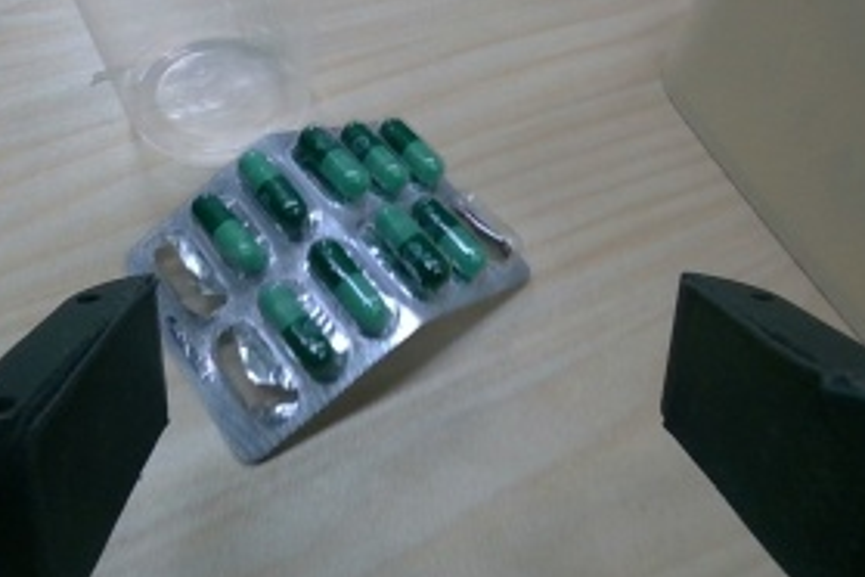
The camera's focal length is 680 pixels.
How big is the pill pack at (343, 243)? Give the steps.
Real size ≈ 7.5 cm
Endpoints: (176, 357), (446, 174)
Apparent size = sqrt((446 - 176)^2 + (357 - 174)^2) = 326 px
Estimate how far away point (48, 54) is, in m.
0.19
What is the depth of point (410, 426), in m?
0.14
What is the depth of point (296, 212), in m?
0.14
